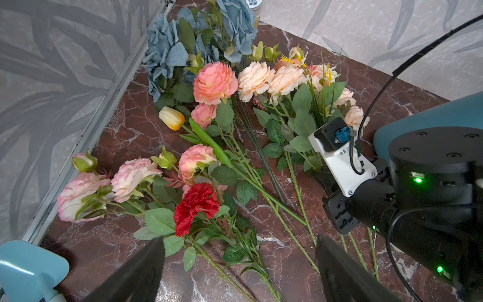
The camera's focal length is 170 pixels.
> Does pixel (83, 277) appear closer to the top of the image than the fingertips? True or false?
false
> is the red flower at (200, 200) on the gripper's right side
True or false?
false
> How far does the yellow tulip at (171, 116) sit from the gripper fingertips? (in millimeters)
256 mm
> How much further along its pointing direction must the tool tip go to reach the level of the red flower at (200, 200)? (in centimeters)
10.9 cm
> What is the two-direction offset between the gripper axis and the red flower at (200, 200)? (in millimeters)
left by 53 mm / down by 68 mm
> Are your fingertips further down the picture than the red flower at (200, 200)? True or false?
true
